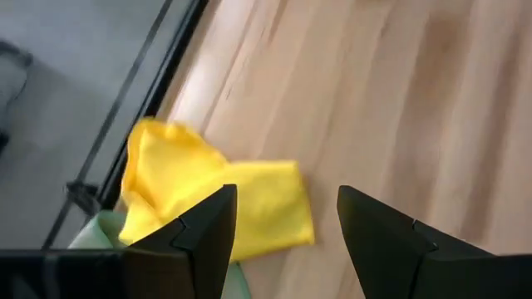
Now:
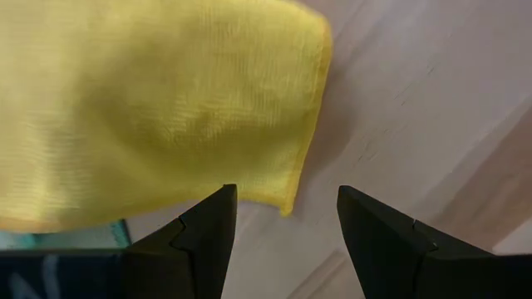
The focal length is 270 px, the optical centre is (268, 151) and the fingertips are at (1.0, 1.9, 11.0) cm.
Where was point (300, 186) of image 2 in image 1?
[314, 227]
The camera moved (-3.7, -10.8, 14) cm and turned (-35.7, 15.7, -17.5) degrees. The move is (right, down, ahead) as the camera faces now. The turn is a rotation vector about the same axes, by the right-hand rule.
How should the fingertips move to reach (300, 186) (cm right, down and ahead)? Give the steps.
Same point in image 1: (314, 227)
Lens distortion: small
Corrected for the turn = (314, 227) rotated by (35.7, -15.7, 17.5) degrees = (240, 53)
Shift in y = 53 − 186 = -133 px
Pixels from centre = 53 − 151 = -98 px
Depth = (focal length × move down − pixels from centre × move ahead) ÷ shift = (270 × (-10.8) − (-98) × 14) ÷ (-133) = (-2916 − (-1372)) ÷ (-133) = -1544 ÷ (-133) = 11.6 cm
Right of the camera = (x − centre x) × depth ÷ focal length = (300 − 268) × 11.6 ÷ 270 = 1.4 cm
Down from the camera = (y − centre y) × depth ÷ focal length = (186 − 151) × 11.6 ÷ 270 = 1.5 cm
From the fingertips = (right, down, depth) − fingertips = (1.4, 1.5, 11.6) − (1.0, 1.9, 11.0) = (0.4, -0.4, 0.6) cm
Between the fingers? maybe
